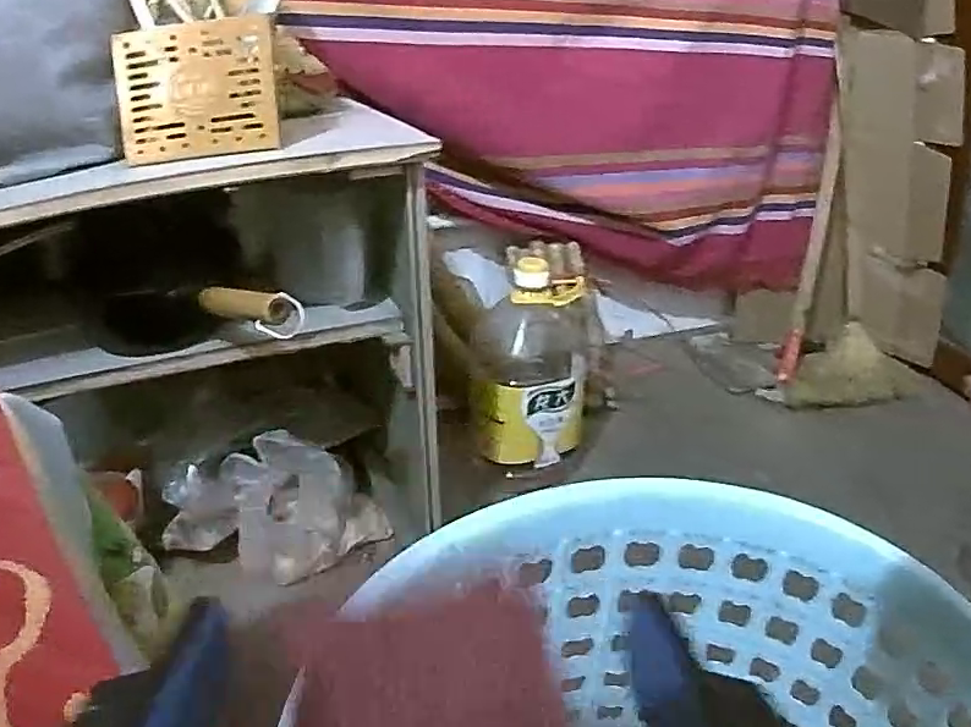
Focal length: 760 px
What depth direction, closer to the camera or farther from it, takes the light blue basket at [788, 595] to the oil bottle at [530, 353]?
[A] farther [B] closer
[A]
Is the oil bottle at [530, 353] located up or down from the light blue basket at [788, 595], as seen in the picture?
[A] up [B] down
[A]
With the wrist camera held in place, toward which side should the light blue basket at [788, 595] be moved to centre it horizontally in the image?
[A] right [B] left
[B]
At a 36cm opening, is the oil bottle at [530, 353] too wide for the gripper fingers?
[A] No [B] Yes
[A]
